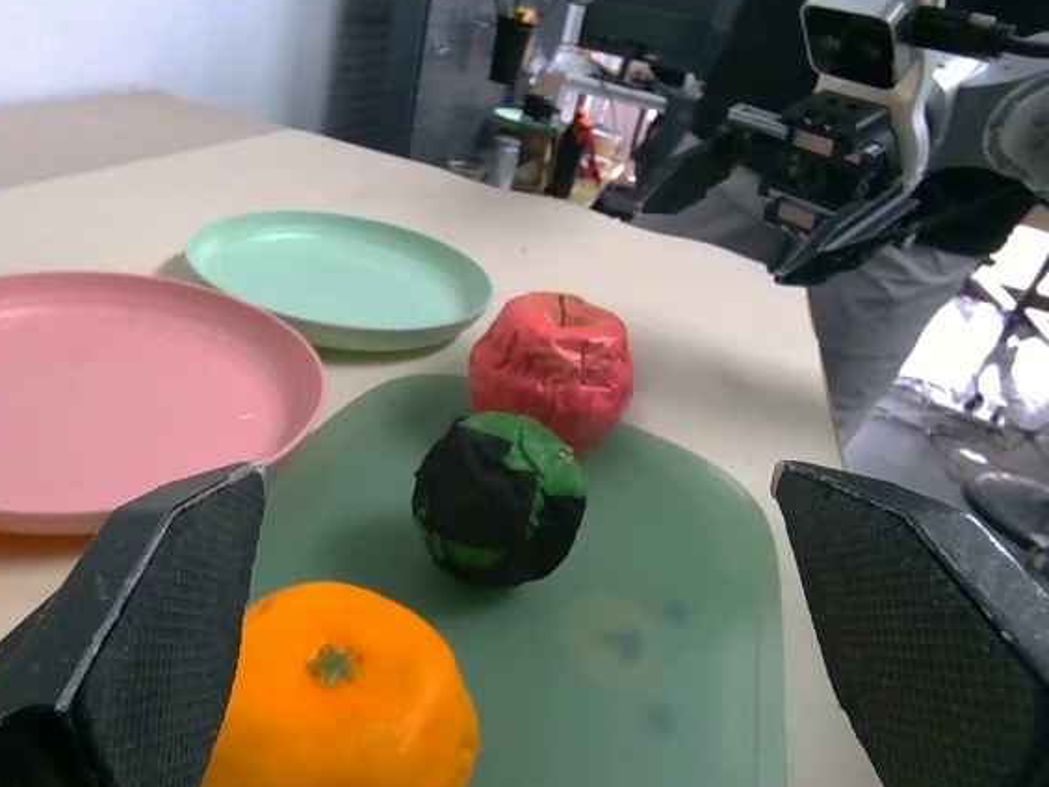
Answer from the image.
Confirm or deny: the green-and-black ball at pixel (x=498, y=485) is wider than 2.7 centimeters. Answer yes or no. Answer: Yes
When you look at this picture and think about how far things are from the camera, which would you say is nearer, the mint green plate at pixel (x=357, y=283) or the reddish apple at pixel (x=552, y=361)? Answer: reddish apple
